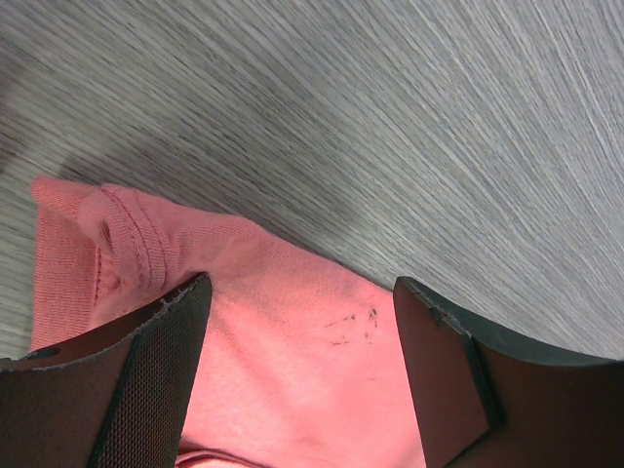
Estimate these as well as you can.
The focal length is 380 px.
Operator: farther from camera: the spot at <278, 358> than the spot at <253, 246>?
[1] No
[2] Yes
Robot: [2] Yes
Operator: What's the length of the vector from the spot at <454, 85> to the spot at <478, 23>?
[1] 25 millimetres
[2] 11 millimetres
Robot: [1] 25 millimetres
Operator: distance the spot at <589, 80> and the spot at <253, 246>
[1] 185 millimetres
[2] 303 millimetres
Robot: [1] 185 millimetres
